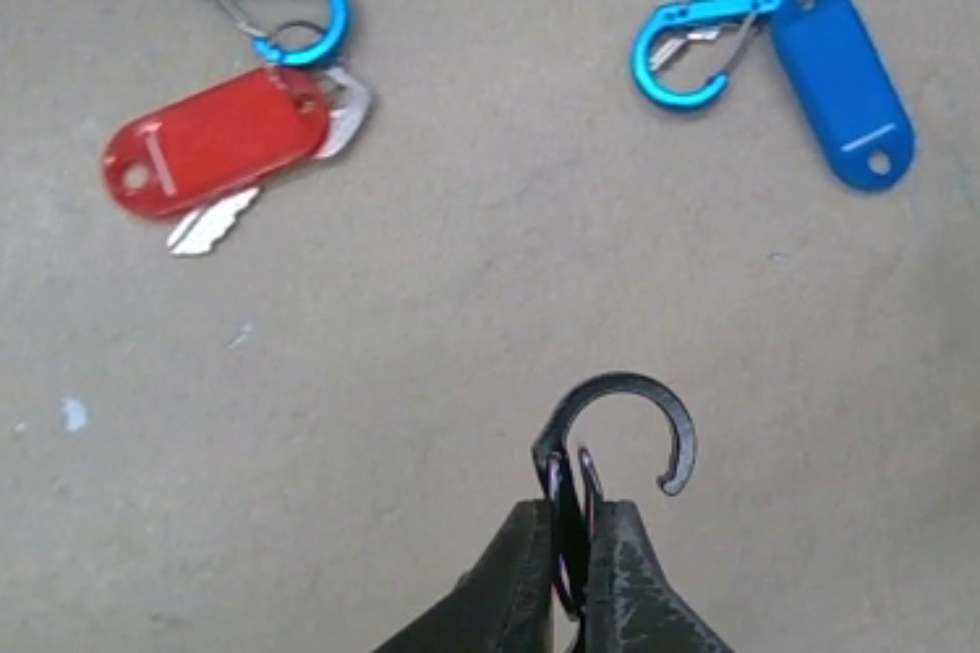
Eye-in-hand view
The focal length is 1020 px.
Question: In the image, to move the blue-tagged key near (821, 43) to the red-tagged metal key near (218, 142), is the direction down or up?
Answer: Down

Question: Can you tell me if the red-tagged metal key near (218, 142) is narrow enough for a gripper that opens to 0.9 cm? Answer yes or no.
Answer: No

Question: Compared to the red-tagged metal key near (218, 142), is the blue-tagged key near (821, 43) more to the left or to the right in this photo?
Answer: Right

